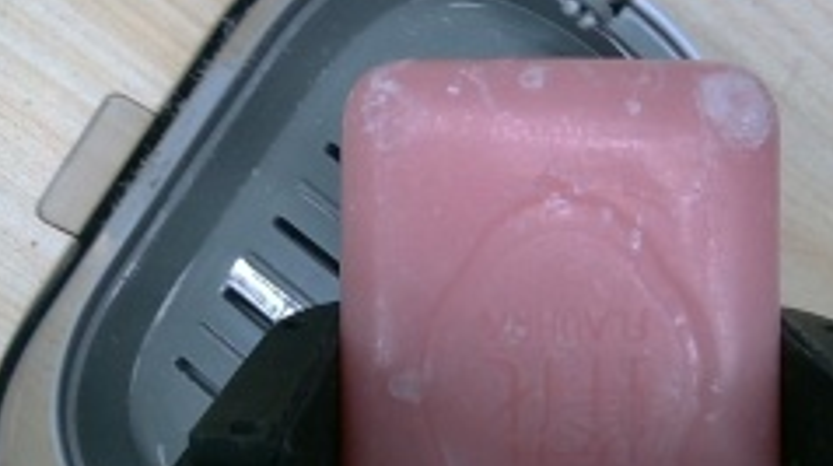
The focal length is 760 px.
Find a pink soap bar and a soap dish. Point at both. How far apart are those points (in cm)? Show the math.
Pink soap bar: at (558, 264), depth ≈ 8.3 cm
Soap dish: at (194, 197), depth ≈ 13.1 cm
Difference across the image ≈ 6.0 cm
Depth difference = 13.1 − 8.3 = 4.8 cm
Distance = √(difference across the image² + depth difference²) = √(6.0² + 4.8²) = 7.7 cm
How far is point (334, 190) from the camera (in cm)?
13.8
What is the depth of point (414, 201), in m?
0.084
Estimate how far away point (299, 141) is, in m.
0.137
